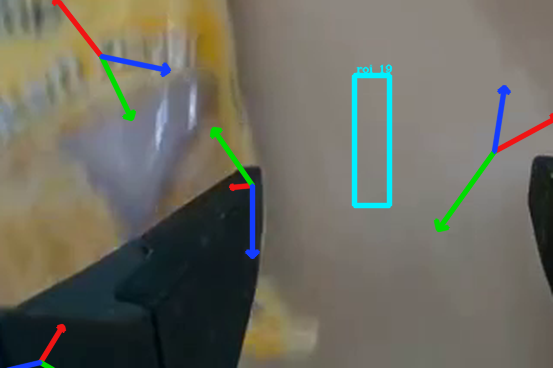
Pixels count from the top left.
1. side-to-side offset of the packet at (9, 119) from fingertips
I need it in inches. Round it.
It's 4 in to the left.
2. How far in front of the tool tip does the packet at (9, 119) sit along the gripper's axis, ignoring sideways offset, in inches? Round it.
Looks like 2 in.
